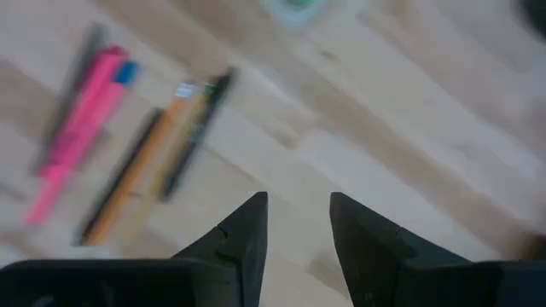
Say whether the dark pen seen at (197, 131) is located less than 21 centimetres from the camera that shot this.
No

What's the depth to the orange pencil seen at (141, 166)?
25.8 centimetres

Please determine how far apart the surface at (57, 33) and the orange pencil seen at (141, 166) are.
14.6 centimetres

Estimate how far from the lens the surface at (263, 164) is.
27.4 centimetres

